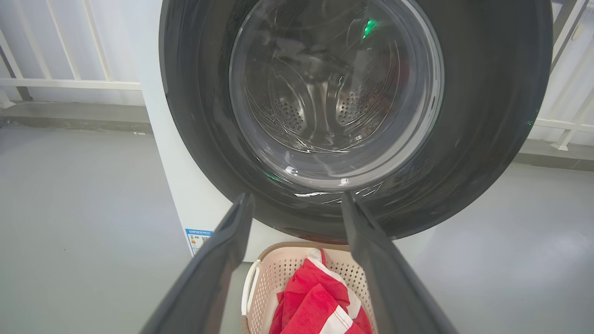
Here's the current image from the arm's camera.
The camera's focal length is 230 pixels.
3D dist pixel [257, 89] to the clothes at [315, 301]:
16.3 inches
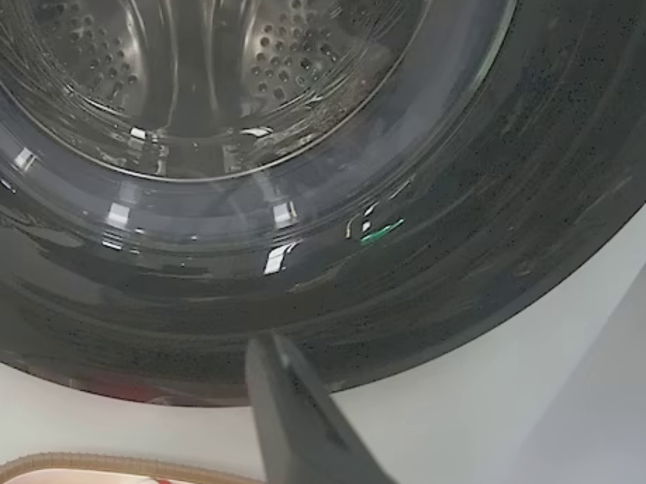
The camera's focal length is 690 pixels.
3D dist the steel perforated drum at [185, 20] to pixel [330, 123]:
4.1 inches
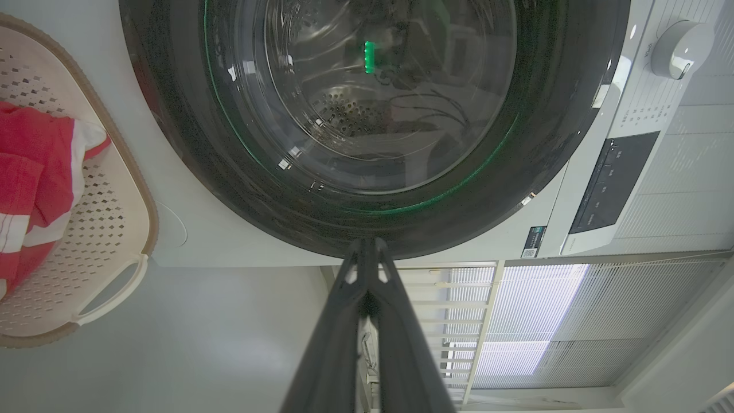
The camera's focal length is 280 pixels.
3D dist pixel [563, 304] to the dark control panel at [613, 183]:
79.0 inches
